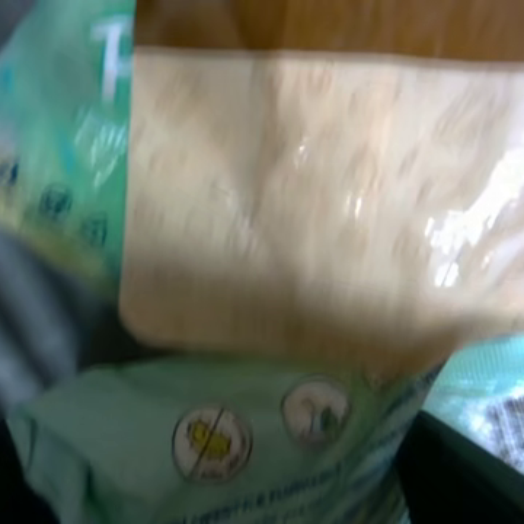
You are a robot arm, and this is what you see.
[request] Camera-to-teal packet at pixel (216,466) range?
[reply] Roughly 7.3 cm
